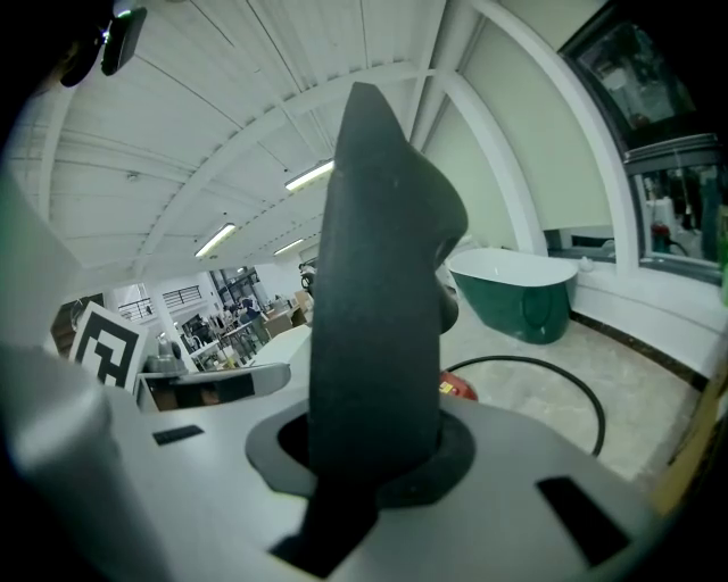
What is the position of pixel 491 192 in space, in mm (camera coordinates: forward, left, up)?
(1558, -1473, 1161)

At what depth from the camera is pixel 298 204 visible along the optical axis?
3.58 metres

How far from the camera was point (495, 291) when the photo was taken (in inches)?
44.68

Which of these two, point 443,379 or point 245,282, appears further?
point 245,282

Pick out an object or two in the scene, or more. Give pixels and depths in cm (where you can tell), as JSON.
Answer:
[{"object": "nozzle", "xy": [381, 284]}, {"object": "green tub", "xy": [518, 298], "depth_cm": 95.9}]

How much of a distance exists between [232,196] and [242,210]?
567mm

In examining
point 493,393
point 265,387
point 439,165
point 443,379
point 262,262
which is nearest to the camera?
point 265,387

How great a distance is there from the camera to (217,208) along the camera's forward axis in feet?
7.28

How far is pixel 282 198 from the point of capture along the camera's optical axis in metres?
3.02

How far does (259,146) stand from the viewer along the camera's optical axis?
5.099 feet

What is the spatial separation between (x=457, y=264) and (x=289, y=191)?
321.6 centimetres

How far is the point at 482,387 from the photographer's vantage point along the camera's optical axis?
91.4cm

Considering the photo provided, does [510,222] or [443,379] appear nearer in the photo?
[443,379]

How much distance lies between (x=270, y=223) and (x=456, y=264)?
13.735 feet

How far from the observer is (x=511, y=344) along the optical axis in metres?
1.10

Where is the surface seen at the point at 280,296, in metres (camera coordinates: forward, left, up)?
(4.713, 2.476, -0.110)

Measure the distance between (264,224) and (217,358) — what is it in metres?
3.54

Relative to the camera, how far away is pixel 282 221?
3997 mm
